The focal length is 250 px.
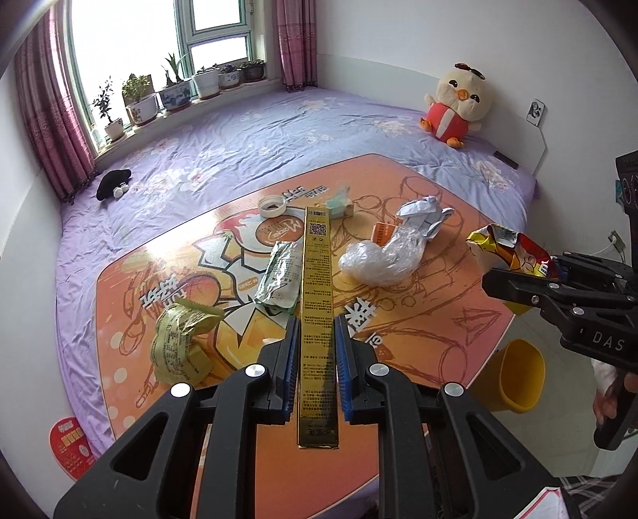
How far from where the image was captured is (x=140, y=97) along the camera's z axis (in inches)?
38.44

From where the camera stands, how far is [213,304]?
0.765 feet

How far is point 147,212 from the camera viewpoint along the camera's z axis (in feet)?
2.518

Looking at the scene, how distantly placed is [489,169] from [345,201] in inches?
41.90

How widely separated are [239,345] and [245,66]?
197.4cm

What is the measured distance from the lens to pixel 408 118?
4.063 ft

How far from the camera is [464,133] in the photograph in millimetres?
1001

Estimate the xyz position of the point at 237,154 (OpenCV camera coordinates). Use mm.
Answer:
(-365, -492, 1002)

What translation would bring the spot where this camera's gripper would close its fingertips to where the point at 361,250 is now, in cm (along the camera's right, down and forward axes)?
(4.2, -4.6, 9.7)

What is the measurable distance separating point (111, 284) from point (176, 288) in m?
0.122

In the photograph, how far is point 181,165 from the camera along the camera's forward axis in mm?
978

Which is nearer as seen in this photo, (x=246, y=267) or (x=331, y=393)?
(x=331, y=393)

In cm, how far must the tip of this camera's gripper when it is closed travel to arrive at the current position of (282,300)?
10.3

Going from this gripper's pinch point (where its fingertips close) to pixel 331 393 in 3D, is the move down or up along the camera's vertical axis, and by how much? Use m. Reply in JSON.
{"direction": "down", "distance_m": 0.023}

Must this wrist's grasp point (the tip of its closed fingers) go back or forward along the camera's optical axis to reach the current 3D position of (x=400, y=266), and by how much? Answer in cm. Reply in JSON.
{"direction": "forward", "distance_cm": 8.7}

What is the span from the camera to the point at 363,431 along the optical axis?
0.506 feet

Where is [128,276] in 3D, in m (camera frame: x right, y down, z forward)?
(-0.256, 0.019, 0.258)

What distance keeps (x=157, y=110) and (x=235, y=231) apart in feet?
5.190

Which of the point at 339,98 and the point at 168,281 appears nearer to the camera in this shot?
the point at 168,281

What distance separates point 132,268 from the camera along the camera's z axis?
267 mm

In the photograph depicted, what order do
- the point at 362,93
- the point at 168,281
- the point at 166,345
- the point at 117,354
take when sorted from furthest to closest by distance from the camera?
the point at 362,93 > the point at 168,281 > the point at 117,354 > the point at 166,345

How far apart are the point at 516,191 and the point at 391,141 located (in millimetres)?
647

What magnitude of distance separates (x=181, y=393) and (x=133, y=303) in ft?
0.805

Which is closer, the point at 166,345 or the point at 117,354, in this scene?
the point at 166,345

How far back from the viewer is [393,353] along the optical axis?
198 mm

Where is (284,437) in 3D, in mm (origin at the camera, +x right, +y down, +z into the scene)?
(-25, 134, 152)

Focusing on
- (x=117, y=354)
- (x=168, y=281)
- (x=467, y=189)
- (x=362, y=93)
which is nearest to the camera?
(x=117, y=354)
